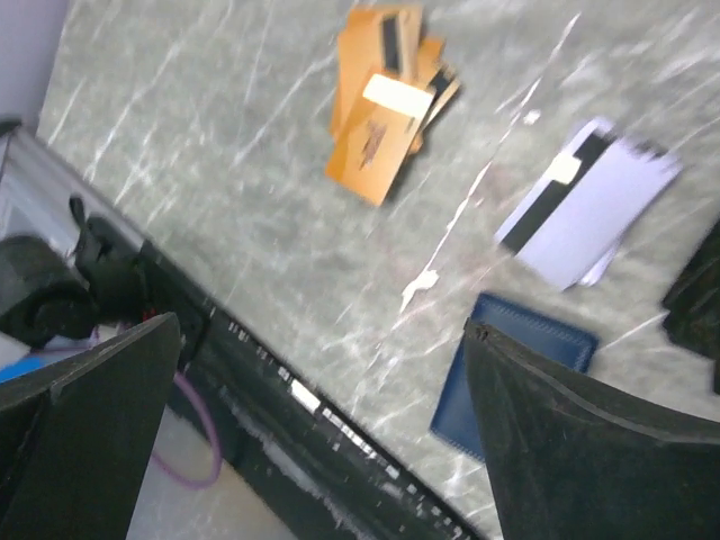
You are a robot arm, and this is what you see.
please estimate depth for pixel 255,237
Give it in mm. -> Depth: 422 millimeters.
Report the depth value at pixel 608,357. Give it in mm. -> Estimated at 302 millimeters.
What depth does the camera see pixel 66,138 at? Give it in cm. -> 54.1 centimeters, roughly.
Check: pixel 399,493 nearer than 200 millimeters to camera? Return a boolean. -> False
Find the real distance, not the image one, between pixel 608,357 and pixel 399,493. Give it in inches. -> About 7.2 inches, straight-line.
